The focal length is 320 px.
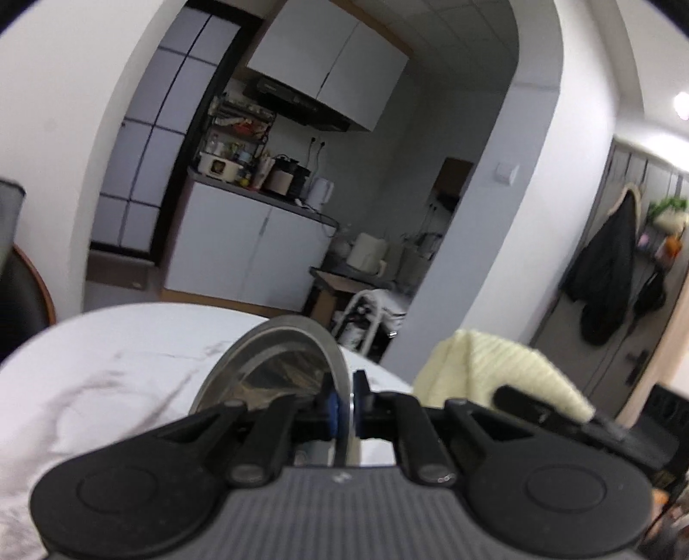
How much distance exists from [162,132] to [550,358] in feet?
9.09

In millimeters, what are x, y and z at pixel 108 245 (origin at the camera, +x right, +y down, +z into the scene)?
(-1629, -416, 1776)

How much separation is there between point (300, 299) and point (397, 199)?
47.29 inches

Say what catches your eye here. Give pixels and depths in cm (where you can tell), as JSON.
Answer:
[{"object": "dark chair", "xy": [22, 293]}, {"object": "white marble table", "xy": [108, 366], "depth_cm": 23.5}, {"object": "steel bowl", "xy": [276, 366], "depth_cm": 18.0}]

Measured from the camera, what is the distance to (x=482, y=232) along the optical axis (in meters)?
1.06

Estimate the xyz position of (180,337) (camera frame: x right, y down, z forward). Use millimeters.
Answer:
(-186, 39, 336)

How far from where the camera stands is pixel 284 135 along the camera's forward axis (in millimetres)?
2020

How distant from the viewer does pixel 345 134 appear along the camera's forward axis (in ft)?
7.45

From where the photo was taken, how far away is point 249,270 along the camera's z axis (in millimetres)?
1906

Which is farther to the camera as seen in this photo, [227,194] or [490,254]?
[227,194]

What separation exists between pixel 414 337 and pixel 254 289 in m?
1.16

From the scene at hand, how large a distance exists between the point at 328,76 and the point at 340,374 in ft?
6.79

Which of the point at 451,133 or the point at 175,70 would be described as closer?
the point at 175,70

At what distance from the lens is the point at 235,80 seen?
1.65 metres

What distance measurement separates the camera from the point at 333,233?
2.06 metres

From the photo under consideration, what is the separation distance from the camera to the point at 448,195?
2276 mm

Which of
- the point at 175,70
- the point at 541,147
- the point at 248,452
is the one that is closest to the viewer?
the point at 248,452

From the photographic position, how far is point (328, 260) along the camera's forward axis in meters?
2.29
